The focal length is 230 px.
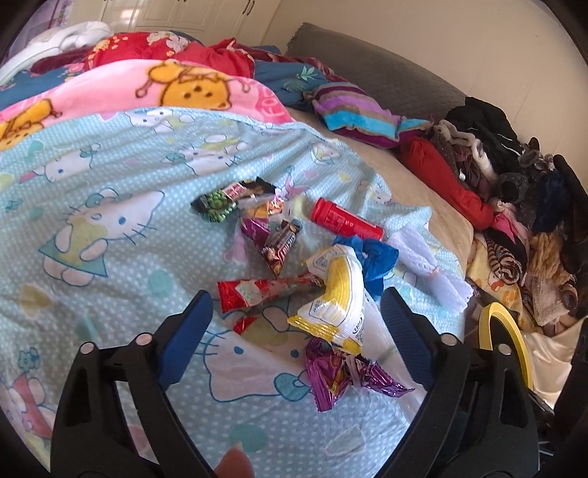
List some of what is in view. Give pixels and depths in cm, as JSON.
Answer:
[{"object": "purple foil wrapper", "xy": [338, 375], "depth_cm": 12.1}, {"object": "red wrapper", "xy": [257, 294], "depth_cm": 16.4}, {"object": "red tube", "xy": [346, 221], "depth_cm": 26.4}, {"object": "light blue sheet", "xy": [110, 177], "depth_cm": 17.9}, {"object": "pink cartoon blanket", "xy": [147, 88], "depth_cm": 28.2}]

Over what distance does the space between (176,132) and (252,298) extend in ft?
0.957

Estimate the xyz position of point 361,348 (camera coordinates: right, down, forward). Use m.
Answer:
(0.049, 0.083, 0.146)

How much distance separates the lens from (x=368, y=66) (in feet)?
4.192

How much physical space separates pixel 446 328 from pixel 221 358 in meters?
0.271

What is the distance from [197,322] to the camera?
0.091 meters

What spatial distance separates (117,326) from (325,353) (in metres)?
0.147

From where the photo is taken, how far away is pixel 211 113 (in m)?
0.350

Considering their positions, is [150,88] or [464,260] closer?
[150,88]

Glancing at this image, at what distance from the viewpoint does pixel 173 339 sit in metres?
0.069

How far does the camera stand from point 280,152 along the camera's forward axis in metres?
0.329

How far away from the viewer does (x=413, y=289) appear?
0.246 m

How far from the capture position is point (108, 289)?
0.394 ft

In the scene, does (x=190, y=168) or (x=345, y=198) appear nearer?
(x=190, y=168)

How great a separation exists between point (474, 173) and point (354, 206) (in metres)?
0.846

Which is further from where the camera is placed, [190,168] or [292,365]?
[190,168]

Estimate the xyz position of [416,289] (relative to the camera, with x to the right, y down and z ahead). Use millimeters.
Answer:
(154, 69, 248)

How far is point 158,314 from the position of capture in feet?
0.427
